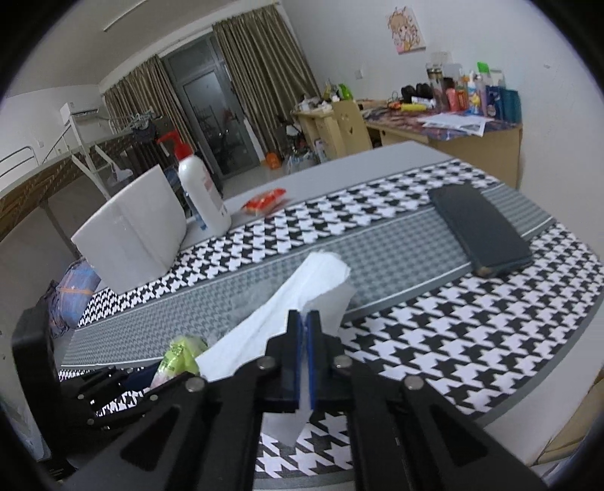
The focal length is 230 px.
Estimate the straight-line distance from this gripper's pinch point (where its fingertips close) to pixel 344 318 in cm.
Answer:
7.1

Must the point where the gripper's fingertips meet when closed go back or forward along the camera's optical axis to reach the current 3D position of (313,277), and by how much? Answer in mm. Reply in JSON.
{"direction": "forward", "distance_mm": 28}

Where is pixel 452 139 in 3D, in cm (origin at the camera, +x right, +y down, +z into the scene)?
(41.7, -32.8, 48.1)

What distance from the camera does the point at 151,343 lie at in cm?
23.3

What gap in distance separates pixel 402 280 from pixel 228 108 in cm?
398.2

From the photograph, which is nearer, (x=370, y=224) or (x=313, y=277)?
(x=313, y=277)

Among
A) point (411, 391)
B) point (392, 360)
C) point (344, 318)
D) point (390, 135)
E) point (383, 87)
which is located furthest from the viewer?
point (383, 87)

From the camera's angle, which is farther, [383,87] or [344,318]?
[383,87]

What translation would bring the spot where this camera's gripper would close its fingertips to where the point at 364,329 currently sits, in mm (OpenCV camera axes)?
(49, 21, 46)

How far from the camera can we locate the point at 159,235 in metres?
0.349

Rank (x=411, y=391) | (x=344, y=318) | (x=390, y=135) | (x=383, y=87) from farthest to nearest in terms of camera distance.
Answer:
1. (x=383, y=87)
2. (x=390, y=135)
3. (x=344, y=318)
4. (x=411, y=391)

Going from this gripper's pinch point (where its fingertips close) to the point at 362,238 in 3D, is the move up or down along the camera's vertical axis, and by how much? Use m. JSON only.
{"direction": "up", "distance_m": 0.058}

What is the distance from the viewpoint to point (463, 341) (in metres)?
0.134

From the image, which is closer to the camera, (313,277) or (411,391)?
(411,391)

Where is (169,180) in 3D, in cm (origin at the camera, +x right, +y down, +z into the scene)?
(-194.4, -112.4, 284.5)

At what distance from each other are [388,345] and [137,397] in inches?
10.35

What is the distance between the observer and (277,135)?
9.977ft

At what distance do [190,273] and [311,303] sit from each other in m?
0.255

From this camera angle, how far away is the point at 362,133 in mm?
899

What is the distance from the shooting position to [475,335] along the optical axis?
0.432 ft

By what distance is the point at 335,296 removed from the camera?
5.90 inches

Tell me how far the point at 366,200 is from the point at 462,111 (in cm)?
90.9

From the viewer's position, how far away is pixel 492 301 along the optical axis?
0.144 m

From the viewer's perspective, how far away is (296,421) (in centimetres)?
11.4

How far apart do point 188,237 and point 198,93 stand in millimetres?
3843

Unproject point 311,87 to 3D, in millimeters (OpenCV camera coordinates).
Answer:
(142, -2641, 2905)

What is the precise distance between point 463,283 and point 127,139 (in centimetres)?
349.2
